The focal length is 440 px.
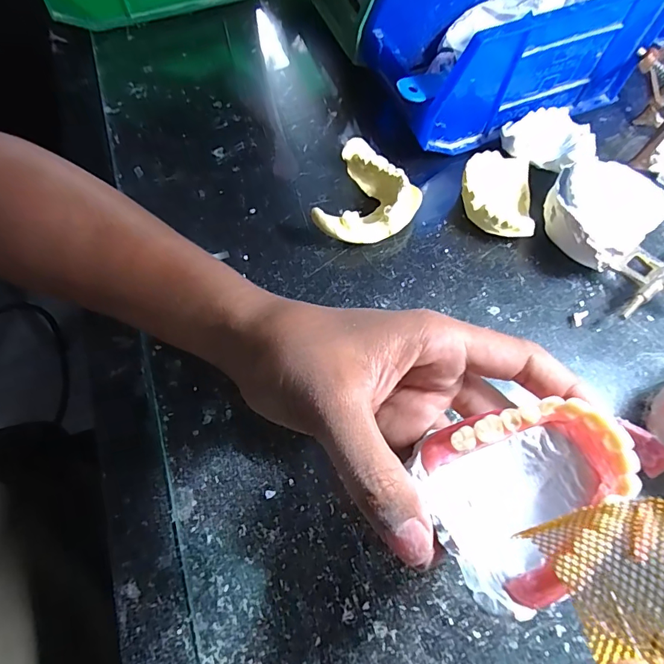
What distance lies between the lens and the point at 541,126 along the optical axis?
0.961 ft

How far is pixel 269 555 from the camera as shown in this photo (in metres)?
0.215

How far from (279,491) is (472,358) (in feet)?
0.402

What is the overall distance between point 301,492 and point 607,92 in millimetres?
351

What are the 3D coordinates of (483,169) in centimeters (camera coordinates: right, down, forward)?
(9.6, -10.3, 27.9)

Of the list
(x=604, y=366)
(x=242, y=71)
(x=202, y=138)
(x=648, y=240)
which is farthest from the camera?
(x=242, y=71)

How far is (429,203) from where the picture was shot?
12.93 inches

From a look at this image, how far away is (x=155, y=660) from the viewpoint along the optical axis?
20.0cm

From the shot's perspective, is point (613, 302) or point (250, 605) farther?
point (613, 302)

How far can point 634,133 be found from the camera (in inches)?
12.80

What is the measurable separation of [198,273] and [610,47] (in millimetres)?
298

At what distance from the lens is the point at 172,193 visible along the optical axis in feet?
0.995

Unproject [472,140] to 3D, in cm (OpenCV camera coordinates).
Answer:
(9.9, -13.5, 30.9)

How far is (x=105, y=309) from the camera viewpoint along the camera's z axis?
0.744ft

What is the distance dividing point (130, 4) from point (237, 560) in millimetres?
430

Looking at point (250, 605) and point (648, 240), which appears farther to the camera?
point (648, 240)

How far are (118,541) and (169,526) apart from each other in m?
0.025

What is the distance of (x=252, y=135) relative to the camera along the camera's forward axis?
32.3cm

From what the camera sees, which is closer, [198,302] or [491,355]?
[491,355]

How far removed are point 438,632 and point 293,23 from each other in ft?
1.597

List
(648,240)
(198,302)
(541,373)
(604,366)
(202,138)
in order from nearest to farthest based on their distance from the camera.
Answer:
(541,373), (198,302), (604,366), (648,240), (202,138)

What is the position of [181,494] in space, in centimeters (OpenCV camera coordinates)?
(-7.8, 8.4, 22.7)

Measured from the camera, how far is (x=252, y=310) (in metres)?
0.180
